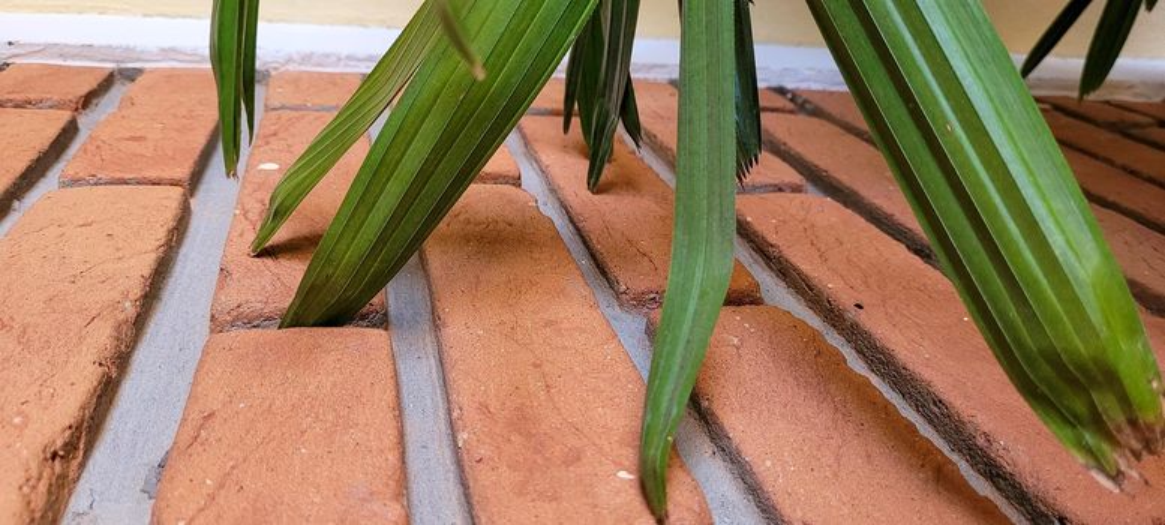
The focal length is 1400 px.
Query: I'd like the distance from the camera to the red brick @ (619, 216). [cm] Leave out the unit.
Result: 65.8
